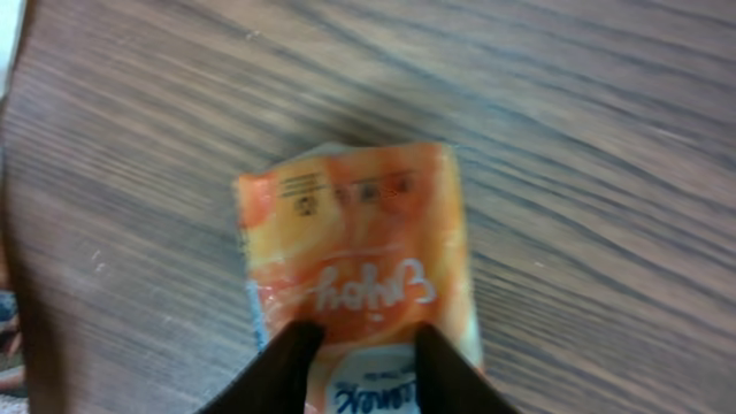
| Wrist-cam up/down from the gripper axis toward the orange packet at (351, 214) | up |
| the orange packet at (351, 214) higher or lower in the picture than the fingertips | higher |
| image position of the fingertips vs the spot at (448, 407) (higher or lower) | higher |
